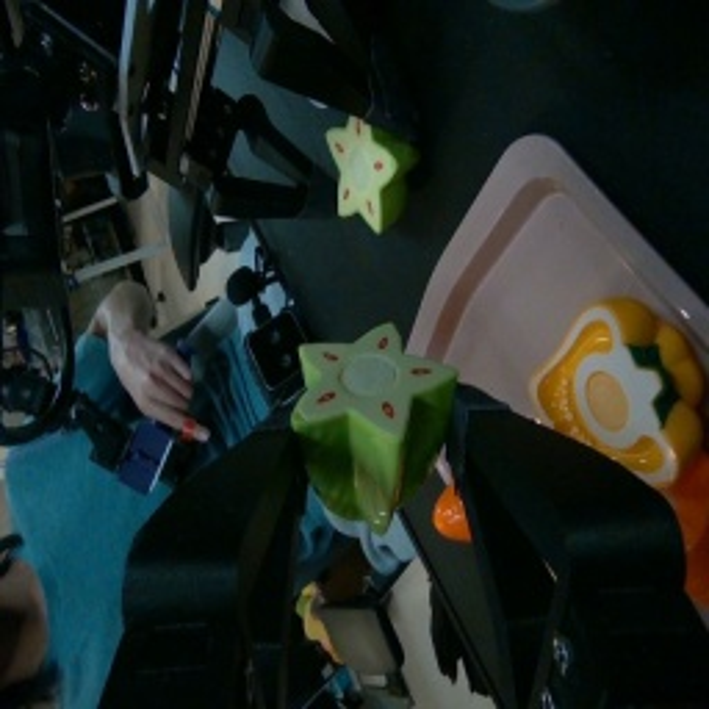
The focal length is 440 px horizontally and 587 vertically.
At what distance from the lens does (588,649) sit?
0.067 meters

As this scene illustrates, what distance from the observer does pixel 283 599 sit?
0.349 feet

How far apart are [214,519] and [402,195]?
0.174 meters

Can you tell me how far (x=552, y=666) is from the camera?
0.262 feet

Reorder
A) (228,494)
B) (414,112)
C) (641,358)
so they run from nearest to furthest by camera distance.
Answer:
1. (228,494)
2. (641,358)
3. (414,112)

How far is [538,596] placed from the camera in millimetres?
104

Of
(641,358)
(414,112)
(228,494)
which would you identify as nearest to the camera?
(228,494)

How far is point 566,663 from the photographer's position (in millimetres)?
74

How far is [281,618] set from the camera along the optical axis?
10.4 cm

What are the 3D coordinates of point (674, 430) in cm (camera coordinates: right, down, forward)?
(9.4, 1.7, 12.8)

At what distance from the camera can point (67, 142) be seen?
0.616 meters

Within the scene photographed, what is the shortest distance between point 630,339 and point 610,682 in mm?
91

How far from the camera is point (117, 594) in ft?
2.037

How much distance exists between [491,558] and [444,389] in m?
0.034

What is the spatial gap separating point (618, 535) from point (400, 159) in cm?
16.3

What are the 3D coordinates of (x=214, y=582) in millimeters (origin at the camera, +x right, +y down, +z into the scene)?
(-23, 28, 71)

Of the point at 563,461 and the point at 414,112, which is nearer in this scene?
the point at 563,461

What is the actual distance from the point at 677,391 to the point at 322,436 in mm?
107

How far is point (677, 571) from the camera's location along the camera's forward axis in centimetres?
7.2

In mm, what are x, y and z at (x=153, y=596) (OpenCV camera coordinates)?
(-33, 30, 71)

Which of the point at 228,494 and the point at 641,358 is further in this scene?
the point at 641,358

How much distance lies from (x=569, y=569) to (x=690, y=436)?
87 mm
